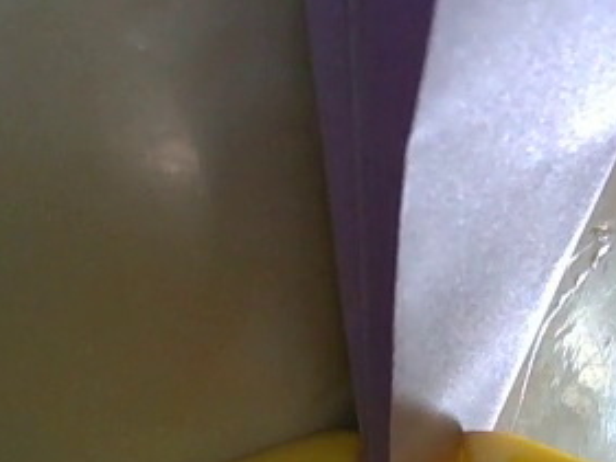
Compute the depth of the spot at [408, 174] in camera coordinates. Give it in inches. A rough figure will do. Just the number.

3

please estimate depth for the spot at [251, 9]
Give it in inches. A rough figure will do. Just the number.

3

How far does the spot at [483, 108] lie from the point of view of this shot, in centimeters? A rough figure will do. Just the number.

8

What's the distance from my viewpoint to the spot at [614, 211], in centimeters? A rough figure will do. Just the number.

11

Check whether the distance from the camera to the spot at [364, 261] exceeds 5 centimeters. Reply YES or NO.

YES.

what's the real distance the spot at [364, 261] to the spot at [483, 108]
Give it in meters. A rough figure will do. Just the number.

0.02

